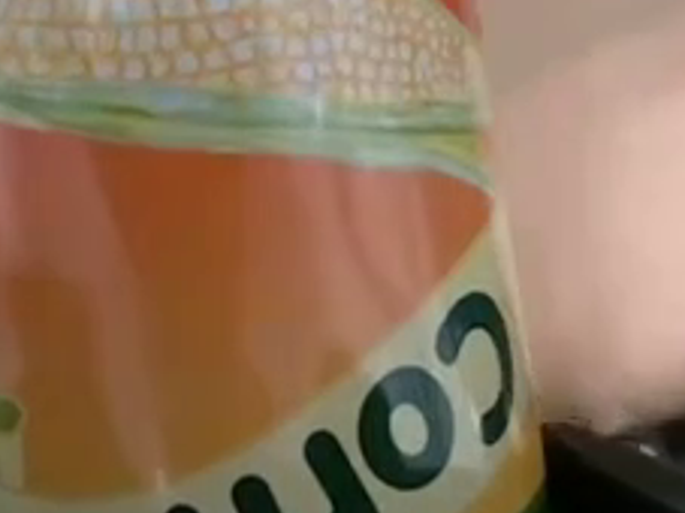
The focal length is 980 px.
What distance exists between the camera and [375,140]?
0.259 ft

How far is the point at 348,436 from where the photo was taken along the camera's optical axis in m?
0.077

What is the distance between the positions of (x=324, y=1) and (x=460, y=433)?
0.119 ft

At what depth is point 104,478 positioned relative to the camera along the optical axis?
0.073 meters

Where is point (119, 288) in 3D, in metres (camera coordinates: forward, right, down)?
(0.072, -0.017, 0.002)

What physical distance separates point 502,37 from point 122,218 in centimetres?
15.1

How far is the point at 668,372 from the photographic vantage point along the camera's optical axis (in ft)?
1.088

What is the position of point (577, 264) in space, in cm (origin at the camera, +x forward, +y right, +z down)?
(30.1, 6.5, 0.3)

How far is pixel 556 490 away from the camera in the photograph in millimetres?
102

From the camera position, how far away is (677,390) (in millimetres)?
337

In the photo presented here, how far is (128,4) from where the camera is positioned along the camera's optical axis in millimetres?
71

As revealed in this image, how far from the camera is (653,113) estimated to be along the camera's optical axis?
283 millimetres

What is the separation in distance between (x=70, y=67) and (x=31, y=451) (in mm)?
30

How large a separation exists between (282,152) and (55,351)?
0.023 metres

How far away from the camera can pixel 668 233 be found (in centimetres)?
30.5

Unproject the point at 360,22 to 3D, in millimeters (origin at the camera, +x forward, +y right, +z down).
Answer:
(79, 1, -18)

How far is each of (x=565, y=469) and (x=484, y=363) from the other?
2.2 cm
